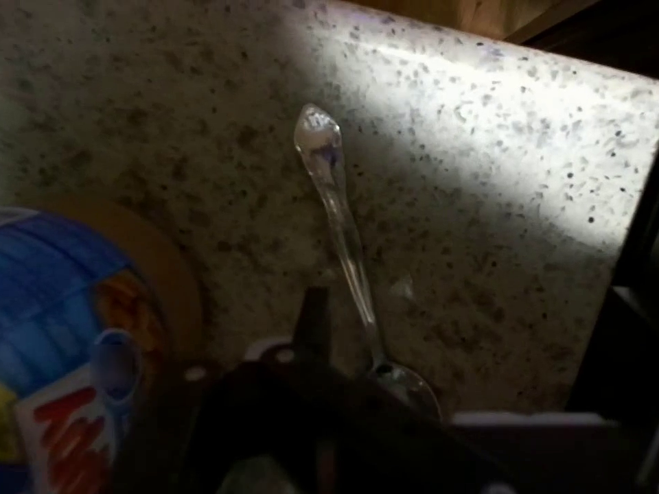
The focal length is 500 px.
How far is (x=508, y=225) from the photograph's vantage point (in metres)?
0.21

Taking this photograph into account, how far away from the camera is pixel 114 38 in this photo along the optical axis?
0.20m

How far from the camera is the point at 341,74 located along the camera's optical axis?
0.20 m

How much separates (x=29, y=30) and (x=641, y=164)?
252mm

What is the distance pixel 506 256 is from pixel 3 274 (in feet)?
0.58

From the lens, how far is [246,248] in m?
0.22

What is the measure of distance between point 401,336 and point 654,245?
4.48 inches

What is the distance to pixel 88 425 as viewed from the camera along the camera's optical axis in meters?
0.13

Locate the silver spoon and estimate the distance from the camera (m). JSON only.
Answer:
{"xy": [349, 248], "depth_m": 0.217}

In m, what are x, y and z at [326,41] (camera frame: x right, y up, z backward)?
(-0.001, 0.080, -0.197)

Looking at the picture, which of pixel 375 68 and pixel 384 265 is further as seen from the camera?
pixel 384 265

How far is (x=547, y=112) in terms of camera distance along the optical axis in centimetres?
19.7

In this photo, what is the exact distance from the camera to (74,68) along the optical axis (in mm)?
210

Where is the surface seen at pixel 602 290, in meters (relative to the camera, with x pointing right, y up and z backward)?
(0.121, -0.019, -0.215)

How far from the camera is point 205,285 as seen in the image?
0.23 metres

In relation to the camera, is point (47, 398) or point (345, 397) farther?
point (47, 398)

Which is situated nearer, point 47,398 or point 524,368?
point 47,398

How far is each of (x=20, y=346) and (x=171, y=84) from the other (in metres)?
0.12
